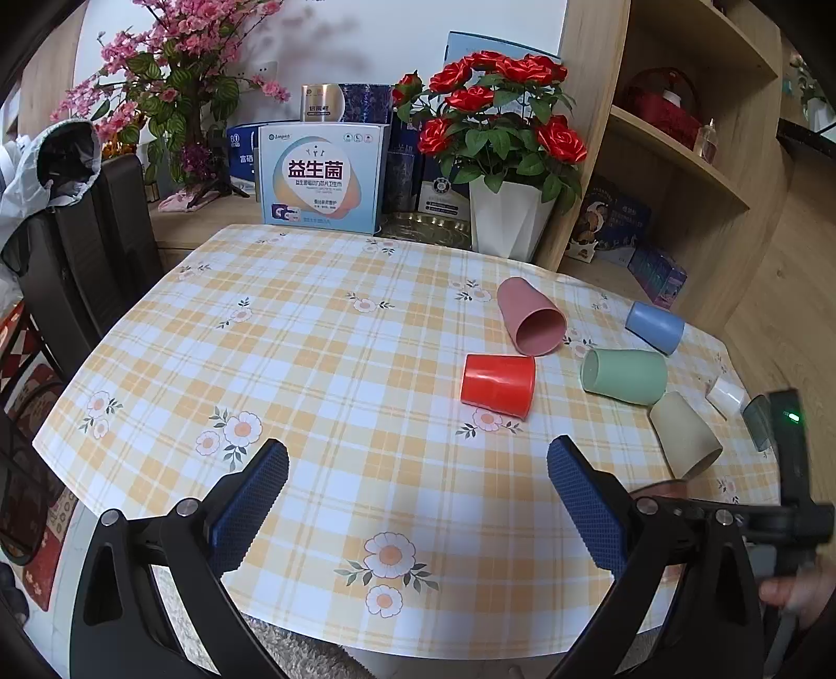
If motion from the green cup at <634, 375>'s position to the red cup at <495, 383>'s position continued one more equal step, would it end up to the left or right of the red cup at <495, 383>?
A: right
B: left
B: left
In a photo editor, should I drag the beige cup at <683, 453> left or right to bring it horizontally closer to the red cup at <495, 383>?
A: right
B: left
B: left
